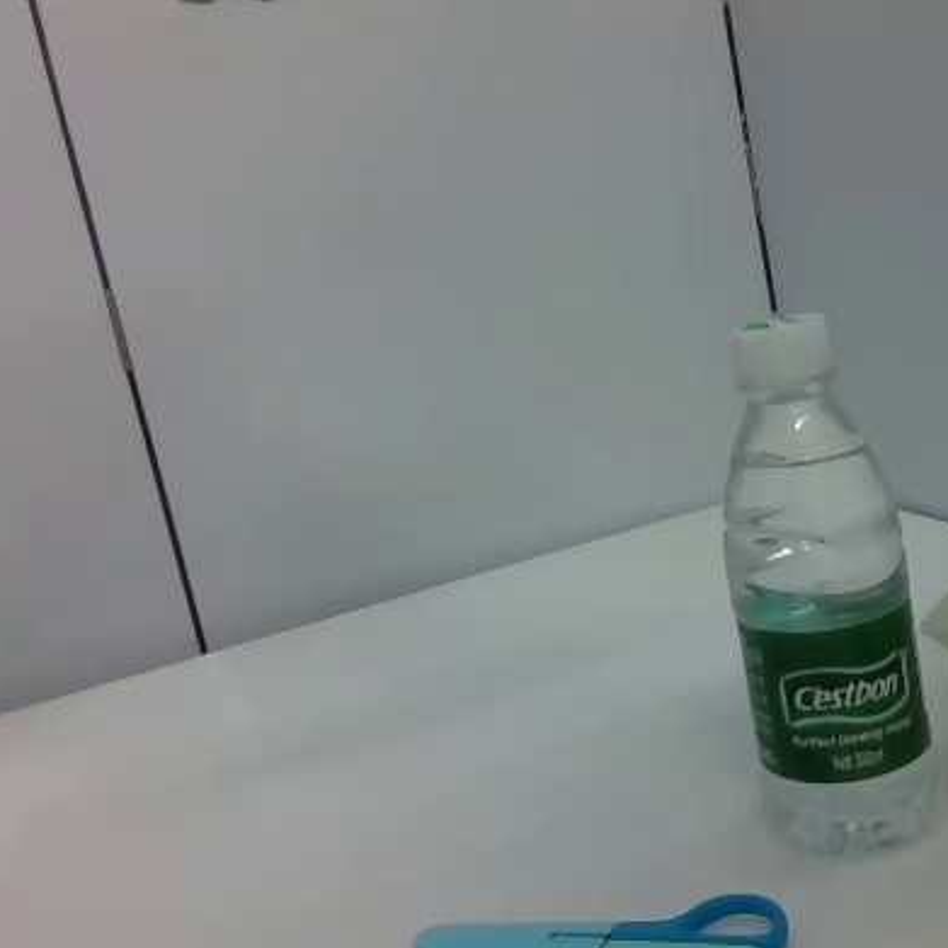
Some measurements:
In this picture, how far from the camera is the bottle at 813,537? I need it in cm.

About 47 cm

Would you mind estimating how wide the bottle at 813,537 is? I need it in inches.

About 2 in

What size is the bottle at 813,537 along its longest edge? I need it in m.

About 0.18 m

